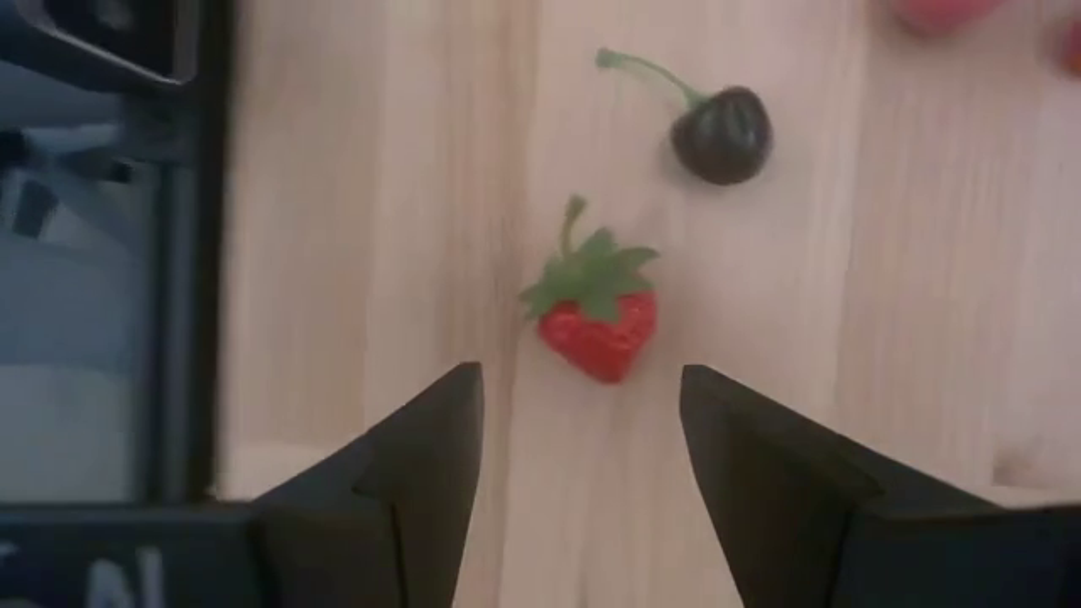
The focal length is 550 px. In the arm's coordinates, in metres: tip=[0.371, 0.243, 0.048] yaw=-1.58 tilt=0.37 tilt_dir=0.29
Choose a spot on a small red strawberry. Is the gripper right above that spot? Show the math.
Small red strawberry: pixel (592, 301)
Spot straight below the gripper: (595, 371)
Gap right in the picture ≈ -0.001 m
Gap up in the picture ≈ 0.019 m
Picture right, in the arm's axes = (cos(yaw), sin(yaw)) = (cos(-1.58), sin(-1.58)) = (-0.009, -1.000)
Picture up, in the arm's axes = (-sin(yaw), cos(yaw)) = (1.000, -0.009)
Move = gap right × picture right + gap up × picture up = -0.001 × (-0.009, -1.000) + 0.019 × (1.000, -0.009) = (0.019, 0.001) m
New position = tip + move = (0.371, 0.243) + (0.019, 0.001) = (0.390, 0.244) m
Length of the move = √(0.019² + 0.001²) = 0.019 m
Lined up (within 0.02 m)? 0.019 < 0.02, so yes
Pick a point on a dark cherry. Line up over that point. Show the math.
Dark cherry: pixel (722, 132)
Spot straight below the gripper: (595, 371)
Gap right in the picture ≈ 0.032 m
Gap up in the picture ≈ 0.062 m
Picture right, in the arm's axes = (cos(yaw), sin(yaw)) = (cos(-1.58), sin(-1.58)) = (-0.009, -1.000)
Picture up, in the arm's axes = (-sin(yaw), cos(yaw)) = (1.000, -0.009)
Move = gap right × picture right + gap up × picture up = 0.032 × (-0.009, -1.000) + 0.062 × (1.000, -0.009) = (0.062, -0.033) m
New position = tip + move = (0.371, 0.243) + (0.062, -0.033) = (0.433, 0.210) m
Length of the move = √(0.062² + (-0.033)²) = 0.070 m
Lined up before the move (within 0.02 m)? 0.070 ≥ 0.02, so no
